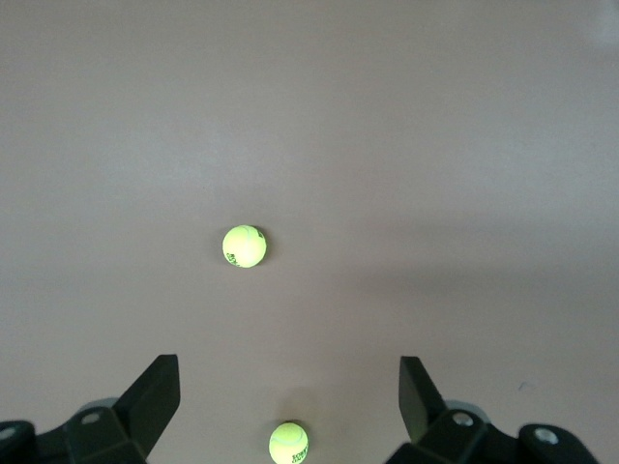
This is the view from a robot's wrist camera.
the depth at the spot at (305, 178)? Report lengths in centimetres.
62 cm
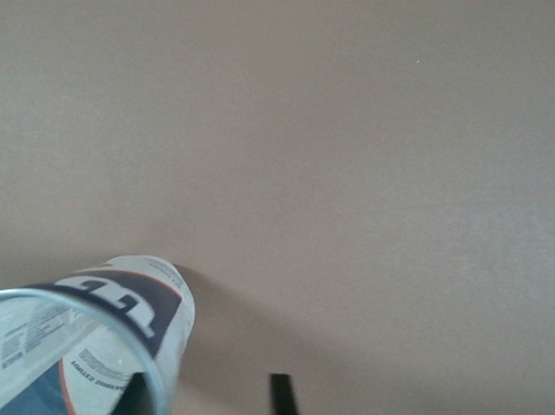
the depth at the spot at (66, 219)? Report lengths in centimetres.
33 cm
